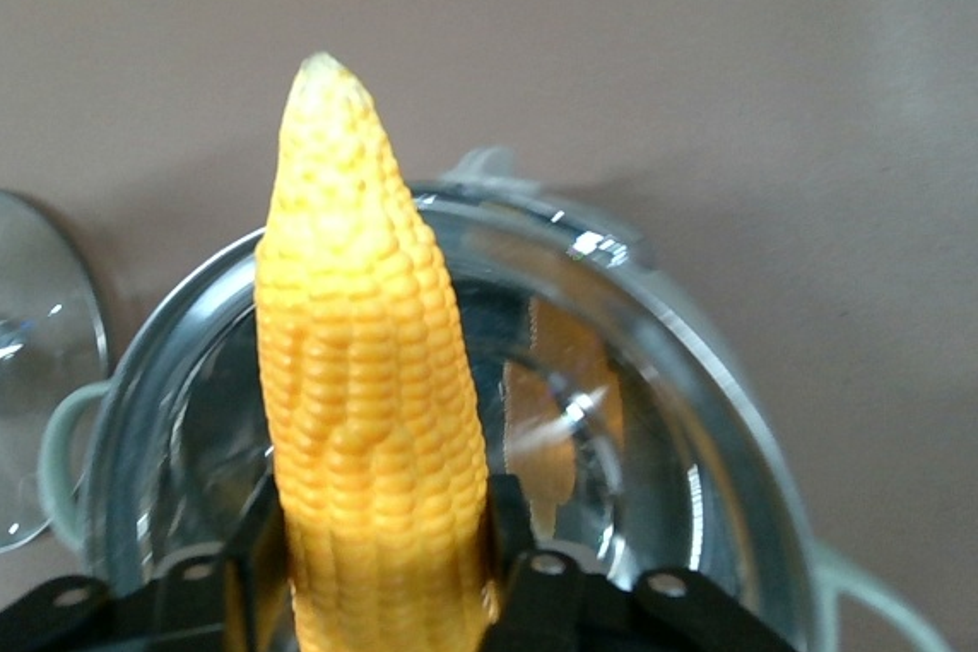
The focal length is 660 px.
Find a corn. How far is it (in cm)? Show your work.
Pixel: (371, 433)
Edge pixels: (262, 381), (465, 352)
Size in the image = sqrt((465 - 262)**2 + (381 - 352)**2) = 205 px
Real size ~ 4.1 cm
Distance from the camera = focal length * real size / size in the image = 660 * 4.1 / 205 = 13.2 cm
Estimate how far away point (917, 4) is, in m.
0.267
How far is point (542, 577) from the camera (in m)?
0.111
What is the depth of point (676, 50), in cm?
29.6
